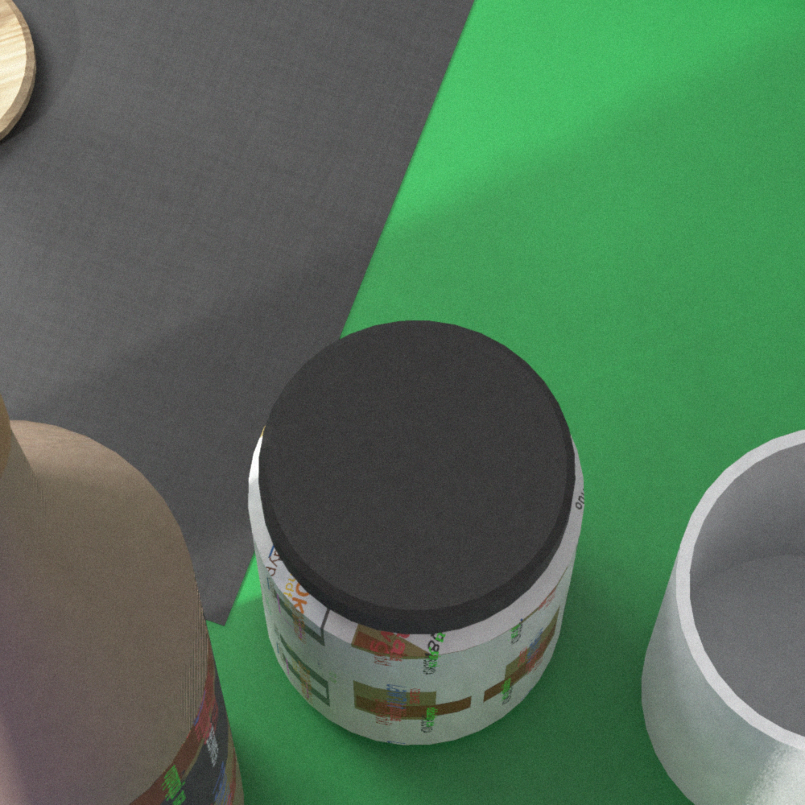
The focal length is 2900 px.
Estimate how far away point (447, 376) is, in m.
0.644
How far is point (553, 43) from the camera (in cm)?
79.8
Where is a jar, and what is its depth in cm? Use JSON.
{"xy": [415, 530], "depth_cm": 63.2}
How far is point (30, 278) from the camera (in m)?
0.774
